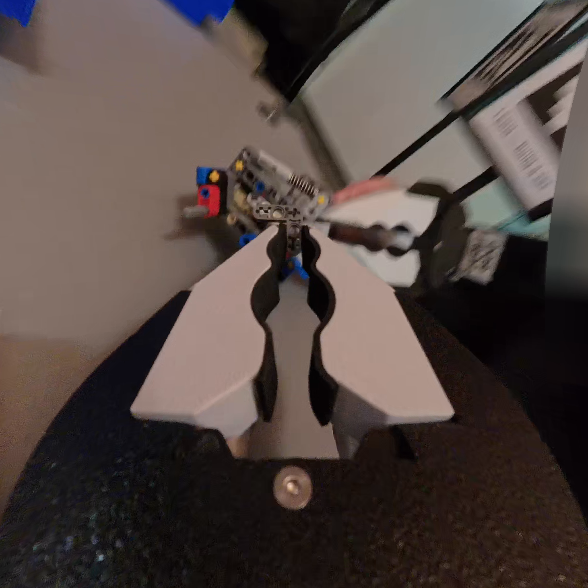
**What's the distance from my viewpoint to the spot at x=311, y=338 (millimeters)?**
It's roughly 224 millimeters from the lens.

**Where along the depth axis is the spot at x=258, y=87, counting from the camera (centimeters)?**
The depth is 38.9 centimeters.

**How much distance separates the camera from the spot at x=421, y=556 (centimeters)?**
Close to 4.7 centimeters.

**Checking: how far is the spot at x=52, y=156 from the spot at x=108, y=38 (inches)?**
About 5.4 inches, straight-line.

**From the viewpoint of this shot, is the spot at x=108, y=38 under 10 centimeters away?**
No.

